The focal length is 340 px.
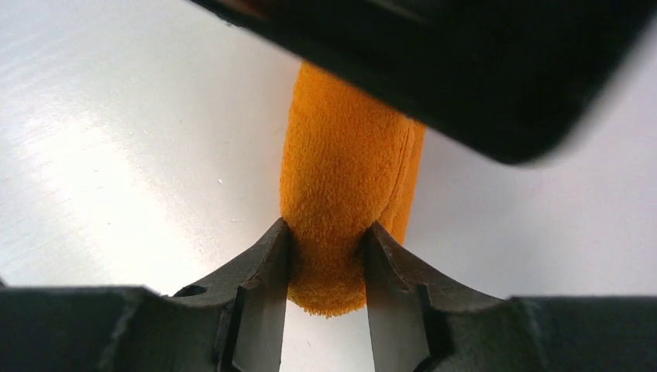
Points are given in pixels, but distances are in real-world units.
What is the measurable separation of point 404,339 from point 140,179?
132 millimetres

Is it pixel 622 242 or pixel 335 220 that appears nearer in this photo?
pixel 335 220

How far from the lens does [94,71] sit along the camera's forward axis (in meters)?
0.134

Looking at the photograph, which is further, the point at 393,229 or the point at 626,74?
the point at 626,74

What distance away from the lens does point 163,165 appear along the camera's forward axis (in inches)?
5.83

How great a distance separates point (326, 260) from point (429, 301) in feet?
0.215

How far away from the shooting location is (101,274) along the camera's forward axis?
0.151 m

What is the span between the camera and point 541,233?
0.210 metres

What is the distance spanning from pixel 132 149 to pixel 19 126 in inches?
1.60

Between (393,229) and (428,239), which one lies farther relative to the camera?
(428,239)

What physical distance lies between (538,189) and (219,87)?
0.190 meters

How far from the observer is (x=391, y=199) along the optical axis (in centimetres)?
13.7

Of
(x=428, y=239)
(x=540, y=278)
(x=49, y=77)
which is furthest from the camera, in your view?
(x=540, y=278)

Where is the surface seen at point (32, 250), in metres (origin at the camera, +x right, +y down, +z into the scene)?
(-0.128, 0.028, 0.142)

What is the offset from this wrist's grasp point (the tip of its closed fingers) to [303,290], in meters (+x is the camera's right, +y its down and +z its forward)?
(-0.009, 0.023, -0.021)

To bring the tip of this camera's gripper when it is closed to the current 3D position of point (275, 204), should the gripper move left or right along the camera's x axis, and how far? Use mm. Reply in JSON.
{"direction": "left", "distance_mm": 26}

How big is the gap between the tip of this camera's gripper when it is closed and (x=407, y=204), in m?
0.044

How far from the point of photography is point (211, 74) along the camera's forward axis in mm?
145

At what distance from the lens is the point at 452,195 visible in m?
0.188

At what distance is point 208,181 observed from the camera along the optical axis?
0.506ft

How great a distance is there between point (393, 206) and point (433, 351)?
86 mm

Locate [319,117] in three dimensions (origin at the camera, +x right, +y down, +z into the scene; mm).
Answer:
(-4, -24, 118)

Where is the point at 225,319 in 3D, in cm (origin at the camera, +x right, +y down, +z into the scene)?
(-1.7, 2.1, 5.3)

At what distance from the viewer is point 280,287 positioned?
0.356 ft

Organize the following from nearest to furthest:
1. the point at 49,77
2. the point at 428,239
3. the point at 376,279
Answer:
the point at 376,279
the point at 49,77
the point at 428,239

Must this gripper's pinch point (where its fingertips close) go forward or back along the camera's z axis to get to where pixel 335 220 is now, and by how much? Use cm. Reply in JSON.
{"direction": "back", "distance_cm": 2.8}

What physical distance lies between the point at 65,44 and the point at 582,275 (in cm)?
31.5
